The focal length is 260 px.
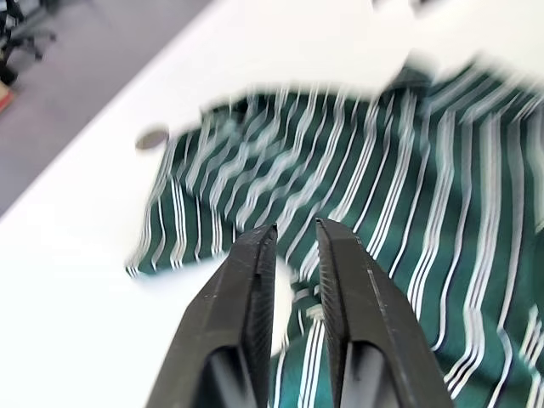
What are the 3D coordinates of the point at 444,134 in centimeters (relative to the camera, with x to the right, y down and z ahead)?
(17.3, -9.0, 27.4)

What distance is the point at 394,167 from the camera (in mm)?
265

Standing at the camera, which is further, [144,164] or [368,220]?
[144,164]

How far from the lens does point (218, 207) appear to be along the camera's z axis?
28.5 centimetres

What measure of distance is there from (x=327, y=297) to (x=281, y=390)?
15.2 centimetres

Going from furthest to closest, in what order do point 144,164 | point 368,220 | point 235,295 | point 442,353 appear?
point 144,164 > point 368,220 > point 442,353 > point 235,295

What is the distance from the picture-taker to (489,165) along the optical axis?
0.250 meters

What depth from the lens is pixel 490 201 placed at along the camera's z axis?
0.762 feet

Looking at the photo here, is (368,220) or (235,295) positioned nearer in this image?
(235,295)

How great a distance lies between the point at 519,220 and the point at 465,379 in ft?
0.469

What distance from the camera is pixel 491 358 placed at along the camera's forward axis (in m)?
0.173

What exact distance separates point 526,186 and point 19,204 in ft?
2.016

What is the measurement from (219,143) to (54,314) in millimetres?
262

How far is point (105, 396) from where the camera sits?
0.218 m

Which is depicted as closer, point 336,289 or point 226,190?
point 336,289

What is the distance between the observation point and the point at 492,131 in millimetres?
268

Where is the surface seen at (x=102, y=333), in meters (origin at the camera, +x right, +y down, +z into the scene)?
(-0.171, 0.110, 0.246)

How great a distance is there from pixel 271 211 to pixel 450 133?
0.208 m

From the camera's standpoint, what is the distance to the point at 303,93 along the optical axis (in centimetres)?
35.4

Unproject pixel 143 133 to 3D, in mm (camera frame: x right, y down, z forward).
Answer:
(-214, -132, 400)

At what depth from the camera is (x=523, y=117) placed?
10.51 inches

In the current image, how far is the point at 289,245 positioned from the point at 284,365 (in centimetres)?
9.9

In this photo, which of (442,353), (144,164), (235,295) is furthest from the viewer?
(144,164)
